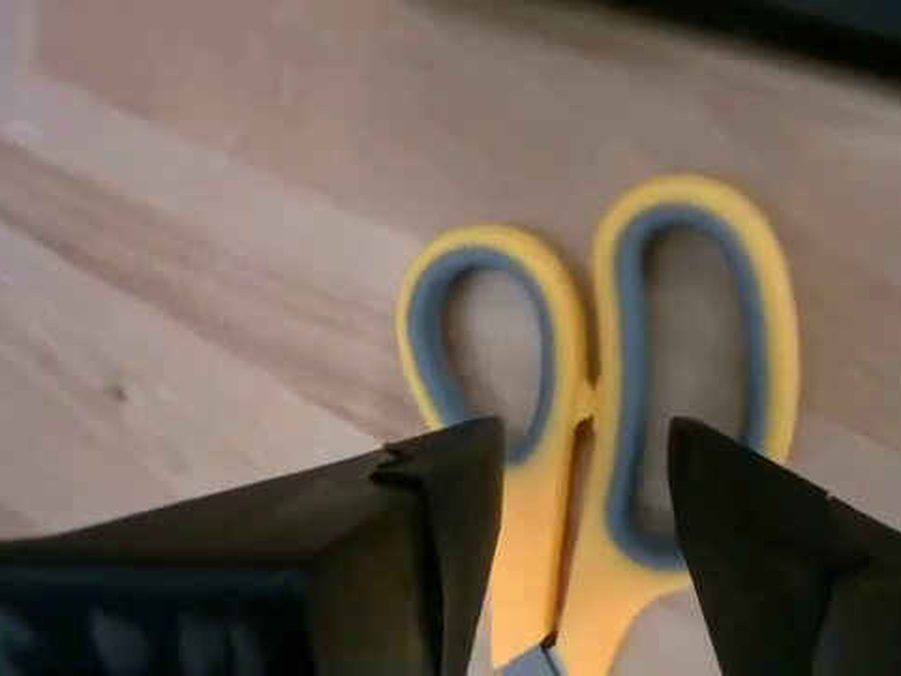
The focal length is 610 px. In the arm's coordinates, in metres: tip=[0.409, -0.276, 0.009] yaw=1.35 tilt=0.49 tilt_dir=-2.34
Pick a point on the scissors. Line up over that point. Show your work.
Scissors: pixel (609, 393)
Where the gripper would land: (590, 447)
Offset right in the image ≈ 0.004 m
Offset up in the image ≈ 0.010 m
Image right, in the arm's axes = (cos(yaw), sin(yaw)) = (cos(1.35), sin(1.35)) = (0.219, 0.976)
Image up, in the arm's axes = (-sin(yaw), cos(yaw)) = (-0.976, 0.219)
Move = offset right × image right + offset up × image up = 0.004 × (0.219, 0.976) + 0.010 × (-0.976, 0.219) = (-0.009, 0.006) m
Goal = tip + move = (0.409, -0.276) + (-0.009, 0.006) = (0.400, -0.270) m
Distance to move = √((-0.009)² + 0.006²) = 0.011 m
Lined up before moving (within 0.02 m)? 0.011 < 0.02, so yes
